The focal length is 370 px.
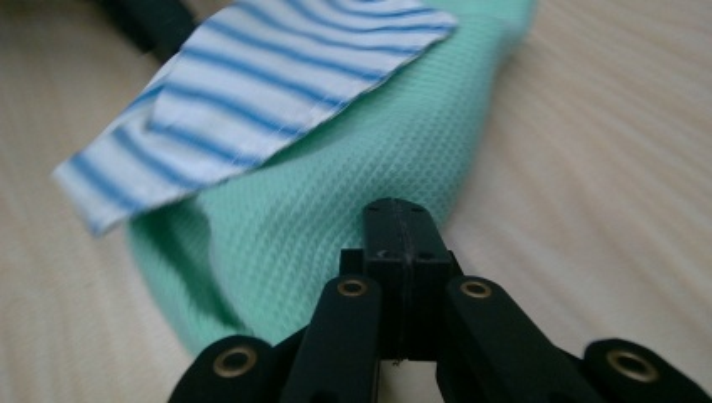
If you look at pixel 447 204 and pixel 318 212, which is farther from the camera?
pixel 447 204

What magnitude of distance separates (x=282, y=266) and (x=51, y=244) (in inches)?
4.21

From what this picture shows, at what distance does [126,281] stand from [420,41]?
13.7cm

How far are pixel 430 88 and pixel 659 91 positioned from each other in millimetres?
101

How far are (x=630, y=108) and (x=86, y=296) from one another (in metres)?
0.219

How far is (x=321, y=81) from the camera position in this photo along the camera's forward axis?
12.2 centimetres

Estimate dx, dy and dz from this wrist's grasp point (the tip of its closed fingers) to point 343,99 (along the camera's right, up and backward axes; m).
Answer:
(-0.013, 0.041, -0.013)

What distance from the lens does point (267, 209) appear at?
0.294 ft

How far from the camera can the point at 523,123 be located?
147 mm

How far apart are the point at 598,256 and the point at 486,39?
9.0cm

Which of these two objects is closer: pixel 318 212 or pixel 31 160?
pixel 318 212

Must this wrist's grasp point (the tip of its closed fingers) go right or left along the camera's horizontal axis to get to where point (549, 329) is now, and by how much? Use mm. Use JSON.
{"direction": "right", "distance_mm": 52}

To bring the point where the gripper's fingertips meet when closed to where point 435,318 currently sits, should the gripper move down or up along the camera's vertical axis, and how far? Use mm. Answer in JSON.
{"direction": "down", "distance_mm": 17}

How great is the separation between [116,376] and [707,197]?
0.209 m

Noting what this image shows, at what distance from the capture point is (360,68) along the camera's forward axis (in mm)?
129

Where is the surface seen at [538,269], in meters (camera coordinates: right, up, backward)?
(0.061, -0.023, -0.121)

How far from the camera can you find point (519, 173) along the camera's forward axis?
137mm

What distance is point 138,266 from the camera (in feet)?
0.415

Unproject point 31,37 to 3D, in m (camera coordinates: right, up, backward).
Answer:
(-0.170, 0.086, -0.190)

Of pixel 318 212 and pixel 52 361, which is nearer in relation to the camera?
pixel 318 212

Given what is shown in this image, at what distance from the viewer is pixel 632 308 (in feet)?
0.375

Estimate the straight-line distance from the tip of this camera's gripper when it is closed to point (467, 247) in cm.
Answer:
3.4

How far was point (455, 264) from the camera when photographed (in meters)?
0.082

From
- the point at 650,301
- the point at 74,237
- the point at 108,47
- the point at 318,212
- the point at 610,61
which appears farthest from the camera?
the point at 108,47

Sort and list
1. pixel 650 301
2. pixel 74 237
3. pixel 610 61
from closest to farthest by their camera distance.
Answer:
pixel 650 301
pixel 74 237
pixel 610 61

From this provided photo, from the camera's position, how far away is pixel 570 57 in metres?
0.161

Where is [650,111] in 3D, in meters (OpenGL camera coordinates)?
(0.119, 0.036, -0.147)
